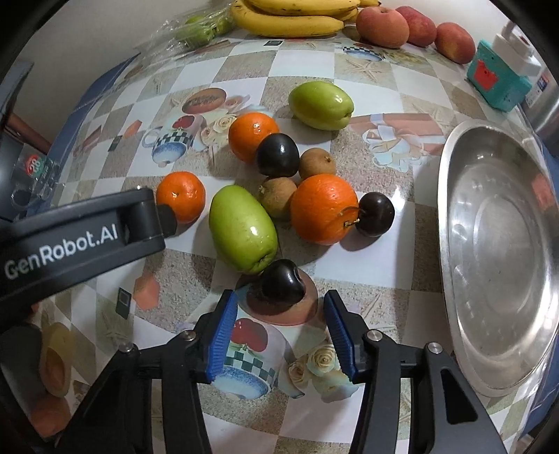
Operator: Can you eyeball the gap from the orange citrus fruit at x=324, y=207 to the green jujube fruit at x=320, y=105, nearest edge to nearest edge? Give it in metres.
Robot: 0.051 m
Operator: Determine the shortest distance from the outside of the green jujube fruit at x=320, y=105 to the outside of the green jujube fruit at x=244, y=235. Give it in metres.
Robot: 0.069 m
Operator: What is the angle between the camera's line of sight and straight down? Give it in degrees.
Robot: 18 degrees
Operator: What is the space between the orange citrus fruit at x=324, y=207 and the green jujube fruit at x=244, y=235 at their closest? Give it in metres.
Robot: 0.010 m
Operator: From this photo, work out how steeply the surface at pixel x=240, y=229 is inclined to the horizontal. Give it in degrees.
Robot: 7 degrees
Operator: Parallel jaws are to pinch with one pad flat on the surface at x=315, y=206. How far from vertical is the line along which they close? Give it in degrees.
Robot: 20 degrees
